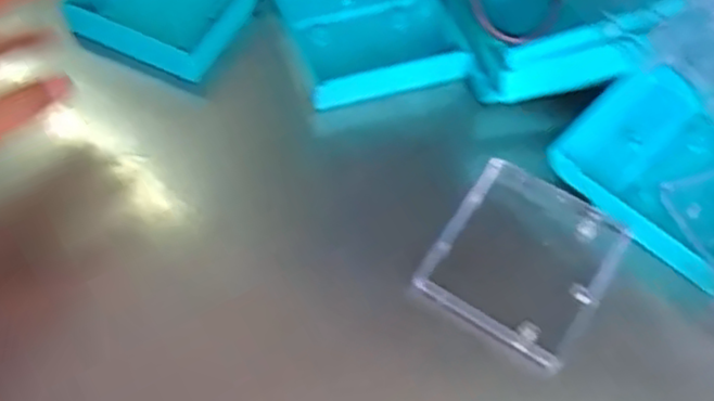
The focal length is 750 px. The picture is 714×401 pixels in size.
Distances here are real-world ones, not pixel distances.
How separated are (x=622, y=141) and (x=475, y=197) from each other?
9.7 cm

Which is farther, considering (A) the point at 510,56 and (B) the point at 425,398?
(B) the point at 425,398

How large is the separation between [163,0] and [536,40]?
251 millimetres

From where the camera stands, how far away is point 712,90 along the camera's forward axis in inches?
15.94

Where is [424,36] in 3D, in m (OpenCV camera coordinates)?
(0.044, -0.110, 0.505)

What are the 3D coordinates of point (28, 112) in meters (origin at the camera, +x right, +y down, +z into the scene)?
(-0.161, -0.044, 0.354)

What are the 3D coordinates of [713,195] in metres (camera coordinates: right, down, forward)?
(0.200, -0.003, 0.443)

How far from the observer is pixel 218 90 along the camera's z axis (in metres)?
0.484

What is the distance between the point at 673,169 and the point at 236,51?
10.97 inches

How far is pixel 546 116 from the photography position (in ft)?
1.623

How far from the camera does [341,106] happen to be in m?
0.481

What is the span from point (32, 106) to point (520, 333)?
0.275 m

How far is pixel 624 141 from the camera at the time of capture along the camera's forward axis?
46.2 centimetres

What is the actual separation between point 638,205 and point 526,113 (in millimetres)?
93

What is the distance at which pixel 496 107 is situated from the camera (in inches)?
19.45

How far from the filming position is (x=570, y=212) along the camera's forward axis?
17.69 inches

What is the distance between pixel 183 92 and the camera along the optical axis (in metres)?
0.471

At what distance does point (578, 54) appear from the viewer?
44.4cm

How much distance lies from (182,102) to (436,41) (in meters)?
0.170
